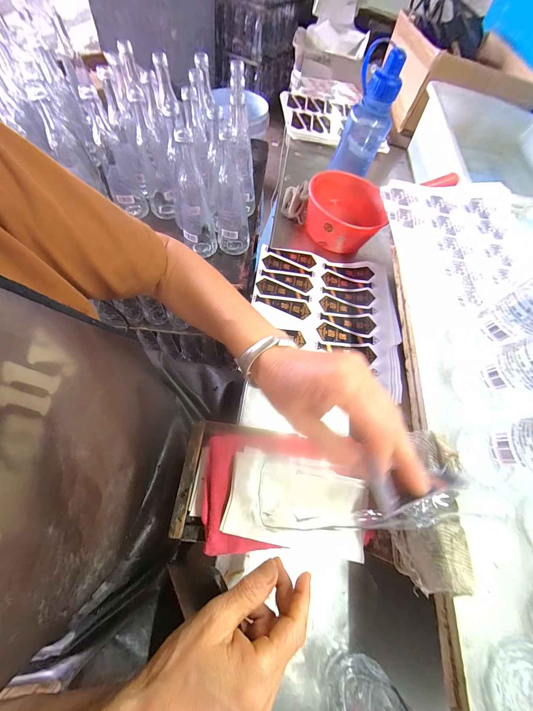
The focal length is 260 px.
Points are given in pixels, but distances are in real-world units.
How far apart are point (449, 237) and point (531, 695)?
0.551 meters

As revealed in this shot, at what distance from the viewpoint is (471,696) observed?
0.193 metres

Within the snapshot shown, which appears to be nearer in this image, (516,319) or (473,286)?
(516,319)

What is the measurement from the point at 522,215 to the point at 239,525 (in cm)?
75.4

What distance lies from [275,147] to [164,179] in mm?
1962

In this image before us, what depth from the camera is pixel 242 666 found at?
17.0 centimetres

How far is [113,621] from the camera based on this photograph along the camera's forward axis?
1.043ft

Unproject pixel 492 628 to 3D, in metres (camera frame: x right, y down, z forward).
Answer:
(0.188, 0.227, 0.213)

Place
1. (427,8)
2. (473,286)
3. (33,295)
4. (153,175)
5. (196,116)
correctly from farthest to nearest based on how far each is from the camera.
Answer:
(427,8)
(153,175)
(196,116)
(473,286)
(33,295)

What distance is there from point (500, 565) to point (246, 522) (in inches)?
9.29

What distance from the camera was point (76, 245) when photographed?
200 millimetres

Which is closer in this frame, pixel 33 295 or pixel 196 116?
pixel 33 295

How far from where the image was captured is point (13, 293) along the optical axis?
0.158m

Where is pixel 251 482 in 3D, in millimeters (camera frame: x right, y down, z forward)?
(-17, 140, 281)

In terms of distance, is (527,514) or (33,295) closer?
(33,295)

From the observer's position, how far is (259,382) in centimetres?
21.0

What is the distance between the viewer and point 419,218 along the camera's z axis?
0.465 m

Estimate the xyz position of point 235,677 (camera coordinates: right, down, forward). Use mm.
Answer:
(-20, 209, 166)

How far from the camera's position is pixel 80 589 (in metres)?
0.192

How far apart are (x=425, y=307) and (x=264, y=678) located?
0.412 m

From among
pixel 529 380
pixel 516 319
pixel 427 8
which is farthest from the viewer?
pixel 427 8

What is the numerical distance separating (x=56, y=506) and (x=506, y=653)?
36.3 centimetres

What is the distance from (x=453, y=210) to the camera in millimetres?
502
